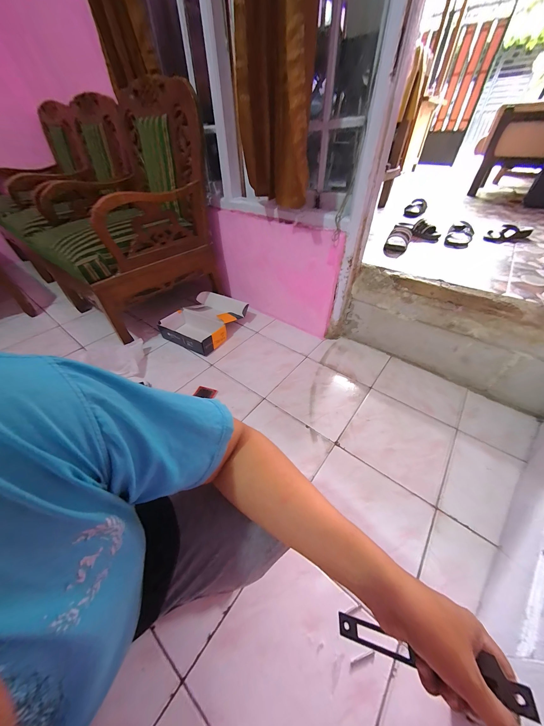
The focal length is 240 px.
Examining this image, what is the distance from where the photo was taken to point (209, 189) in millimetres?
1263

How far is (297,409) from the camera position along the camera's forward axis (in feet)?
2.91

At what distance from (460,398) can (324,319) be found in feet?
2.07

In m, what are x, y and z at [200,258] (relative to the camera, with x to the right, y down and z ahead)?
(-0.366, -0.534, 1.221)

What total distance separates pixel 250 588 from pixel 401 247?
4.505 feet

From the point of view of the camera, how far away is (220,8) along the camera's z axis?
0.80 meters

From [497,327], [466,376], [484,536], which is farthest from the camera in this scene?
[466,376]

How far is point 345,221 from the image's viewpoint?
0.87m

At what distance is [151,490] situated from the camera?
9.09 inches

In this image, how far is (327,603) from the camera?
1.689 feet

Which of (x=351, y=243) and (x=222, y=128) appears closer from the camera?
(x=351, y=243)

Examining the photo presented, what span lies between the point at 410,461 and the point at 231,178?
4.477 feet

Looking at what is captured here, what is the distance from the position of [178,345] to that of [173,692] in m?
1.06

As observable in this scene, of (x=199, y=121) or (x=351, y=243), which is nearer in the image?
(x=351, y=243)

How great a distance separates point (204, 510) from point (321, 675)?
1.450 ft

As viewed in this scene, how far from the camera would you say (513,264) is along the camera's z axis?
3.366 feet

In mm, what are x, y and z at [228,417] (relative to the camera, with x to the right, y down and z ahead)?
(-54, 67, 293)

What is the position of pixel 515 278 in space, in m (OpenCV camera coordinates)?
(0.945, -0.326, 0.931)

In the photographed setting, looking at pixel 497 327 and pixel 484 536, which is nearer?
pixel 484 536

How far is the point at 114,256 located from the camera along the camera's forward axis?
1.00 m

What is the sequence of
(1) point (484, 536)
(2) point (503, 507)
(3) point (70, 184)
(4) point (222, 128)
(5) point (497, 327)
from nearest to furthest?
(1) point (484, 536) < (2) point (503, 507) < (5) point (497, 327) < (4) point (222, 128) < (3) point (70, 184)

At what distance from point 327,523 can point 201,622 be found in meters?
0.49

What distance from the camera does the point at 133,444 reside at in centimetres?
19.9
